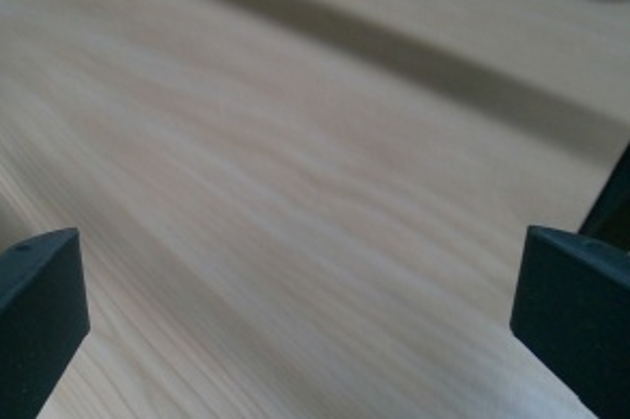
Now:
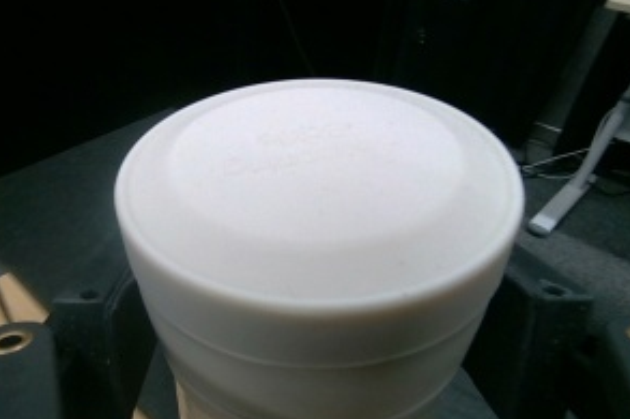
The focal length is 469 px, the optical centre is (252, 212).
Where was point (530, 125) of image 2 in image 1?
out of view
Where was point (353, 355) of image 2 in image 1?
moved
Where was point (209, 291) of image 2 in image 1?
moved
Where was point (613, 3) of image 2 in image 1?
out of view
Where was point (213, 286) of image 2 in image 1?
moved
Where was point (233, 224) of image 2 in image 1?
out of view
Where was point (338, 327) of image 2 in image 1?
moved
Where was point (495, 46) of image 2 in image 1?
out of view
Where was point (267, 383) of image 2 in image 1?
moved
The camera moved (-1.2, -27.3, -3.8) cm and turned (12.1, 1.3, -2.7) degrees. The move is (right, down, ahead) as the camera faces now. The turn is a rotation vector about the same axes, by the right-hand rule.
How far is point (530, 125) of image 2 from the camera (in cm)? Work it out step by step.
Match in image 1: out of view, so can't triangulate
Depth by eye: about 190.7 cm
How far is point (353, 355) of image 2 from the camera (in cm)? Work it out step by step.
Match in image 1: it moved, so can't triangulate
Depth by eye: about 5.7 cm
